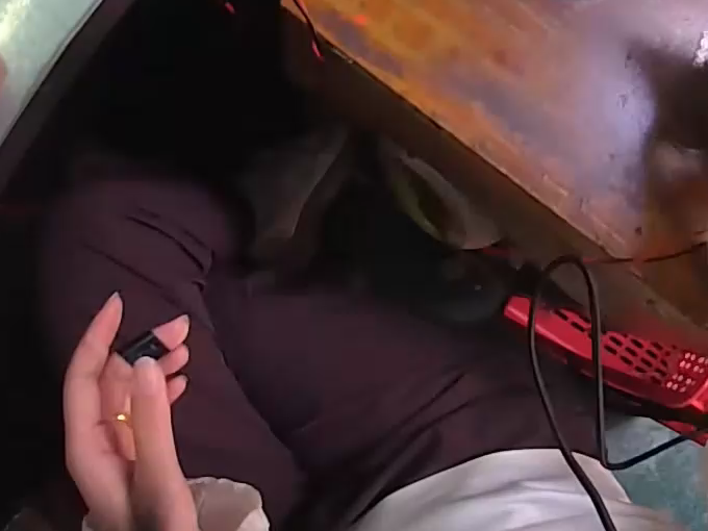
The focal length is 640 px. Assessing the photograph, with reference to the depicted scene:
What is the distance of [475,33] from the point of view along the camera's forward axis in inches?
15.89

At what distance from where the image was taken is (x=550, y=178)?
409mm

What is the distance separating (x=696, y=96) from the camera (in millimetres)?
421

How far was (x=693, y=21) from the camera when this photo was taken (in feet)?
1.354

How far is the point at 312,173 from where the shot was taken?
814 mm

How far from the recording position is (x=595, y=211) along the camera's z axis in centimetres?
41.3

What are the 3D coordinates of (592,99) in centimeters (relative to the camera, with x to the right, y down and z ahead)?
(16.4, -11.6, 41.2)

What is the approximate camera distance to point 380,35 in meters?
0.397

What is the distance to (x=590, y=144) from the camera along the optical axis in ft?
1.348

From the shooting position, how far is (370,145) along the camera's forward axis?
804 millimetres
